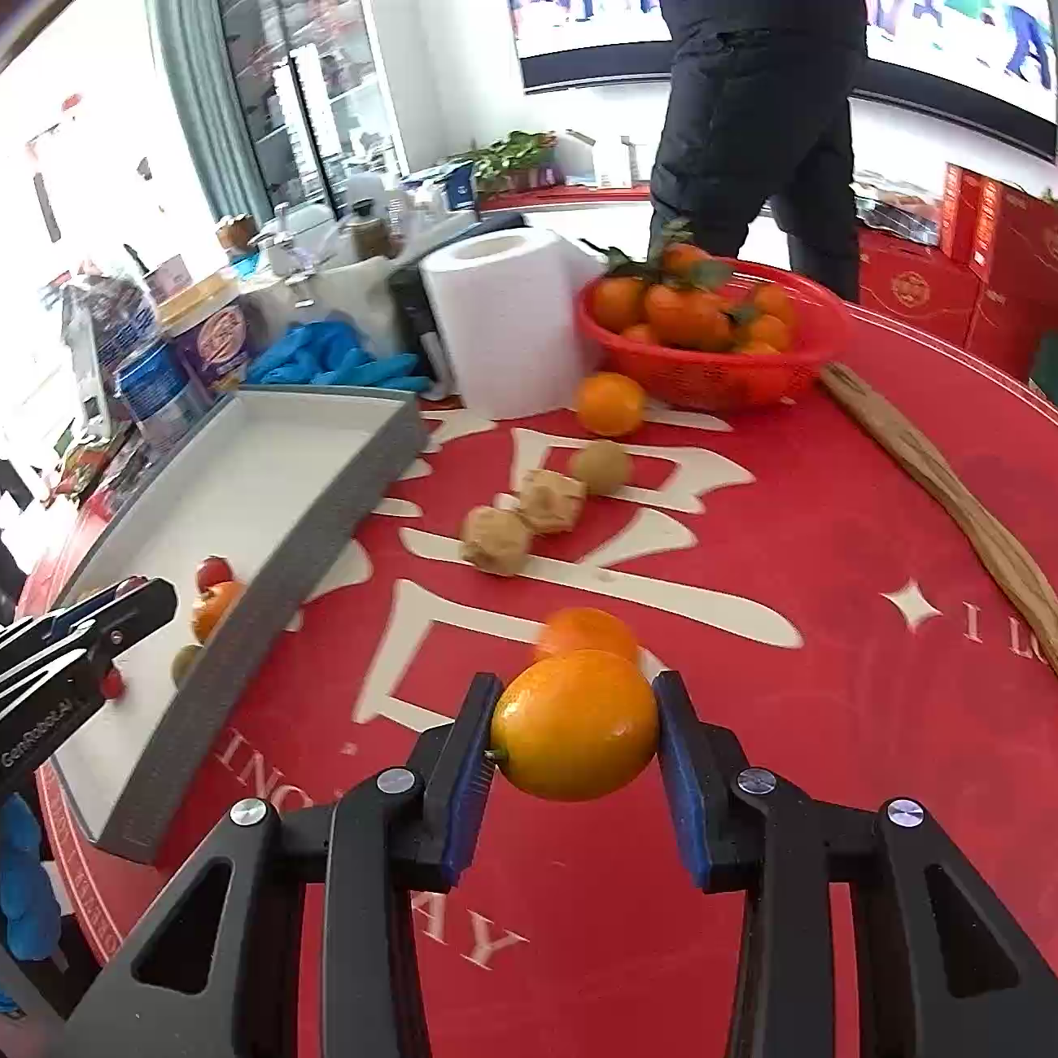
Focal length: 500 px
spatial distance the small tan round fruit @ x=601, y=465 to the long wooden back-scratcher @ x=1003, y=556 (mm): 201
width across the small tan round fruit @ x=601, y=465 (mm): 24
the orange @ x=574, y=729 grasp width (mm): 34
more distant of the long wooden back-scratcher / the lid @ x=203, y=299: lid
viewer distance to the small tan round fruit @ x=601, y=465 (mm): 223
